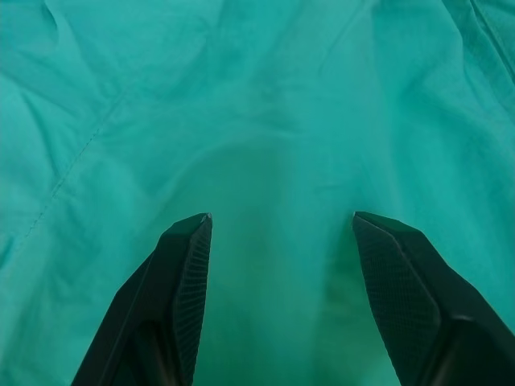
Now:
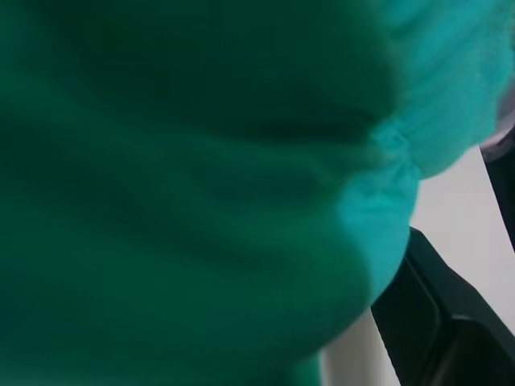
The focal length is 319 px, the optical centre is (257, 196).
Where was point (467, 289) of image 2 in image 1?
on the gripper
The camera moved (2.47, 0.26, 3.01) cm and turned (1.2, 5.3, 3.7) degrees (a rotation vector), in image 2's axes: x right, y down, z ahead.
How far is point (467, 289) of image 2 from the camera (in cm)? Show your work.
Match in image 1: it moves with the camera, so can't triangulate
Depth by eye ≈ 6.9 cm
